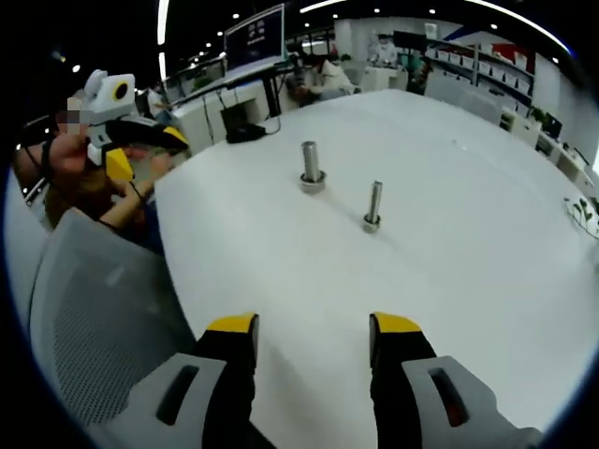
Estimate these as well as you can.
Identify the one closer to the camera: point <215, 152> or the large bolt seen at <312, 167>.
=> the large bolt seen at <312, 167>
Guess how far the small bolt seen at <372, 206> is from the lens. I need it in cm.
=> 19.1 cm
Depth estimate for point <451, 304>, please. I need it in cm.
=> 13.9 cm
